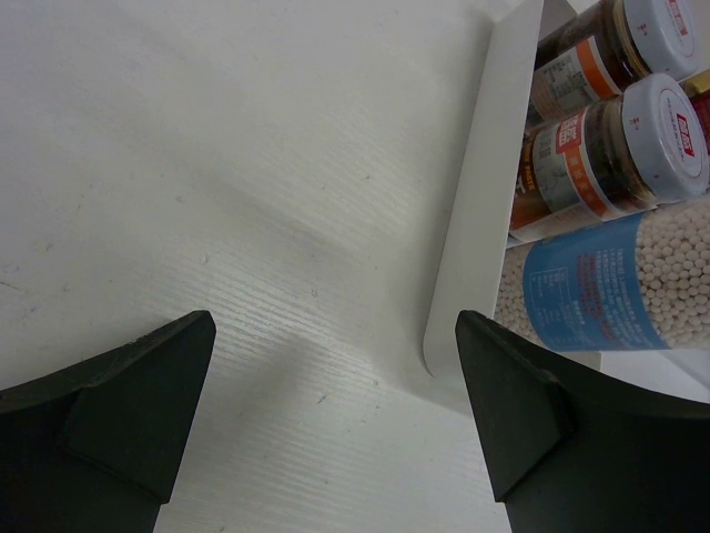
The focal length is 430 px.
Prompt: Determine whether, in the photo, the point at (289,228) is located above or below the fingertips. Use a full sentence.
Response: In the photo, the point at (289,228) is above the fingertips.

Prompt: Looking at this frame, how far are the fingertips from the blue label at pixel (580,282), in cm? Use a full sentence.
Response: The blue label at pixel (580,282) lies roughly 10.9 centimetres from the fingertips.

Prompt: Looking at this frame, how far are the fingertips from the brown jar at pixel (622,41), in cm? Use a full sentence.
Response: The brown jar at pixel (622,41) lies roughly 22.1 centimetres from the fingertips.

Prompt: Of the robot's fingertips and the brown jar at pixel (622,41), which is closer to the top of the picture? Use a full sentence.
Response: The brown jar at pixel (622,41) is closer to the top edge than the robot's fingertips.

